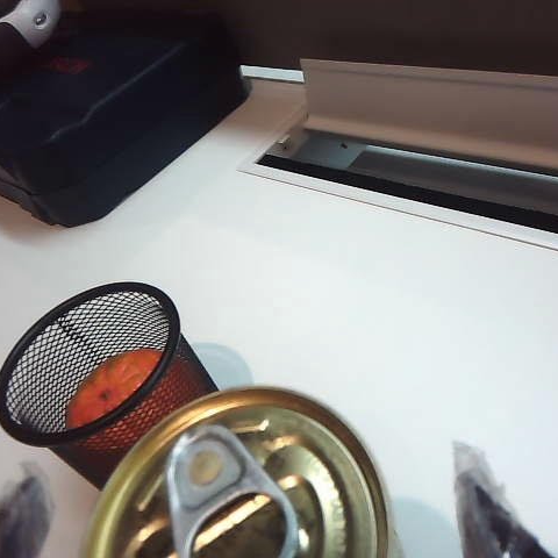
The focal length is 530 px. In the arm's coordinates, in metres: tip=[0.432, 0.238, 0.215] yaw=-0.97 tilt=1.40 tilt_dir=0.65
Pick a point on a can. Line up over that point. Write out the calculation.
Can: pixel (251, 471)
Going straight down, the gripper lands at: (250, 484)
Offset right in the image: about 0.000 m
Offset up in the image: about 0.002 m
Image right, in the arm's axes = (cos(yaw), sin(yaw)) = (cos(-0.97), sin(-0.97)) = (0.565, -0.825)
Image up, in the arm's axes = (-sin(yaw), cos(yaw)) = (0.825, 0.565)
Move = offset right * image right + offset up * image up = 0.000 * (0.565, -0.825) + 0.002 * (0.825, 0.565) = (0.002, 0.001) m
Target = tip + move = (0.432, 0.238) + (0.002, 0.001) = (0.434, 0.239) m
Length of the move = sqrt(0.002^2 + 0.001^2) = 0.002 m
Lined up already (within 0.02 m)? 0.002 < 0.02, so yes
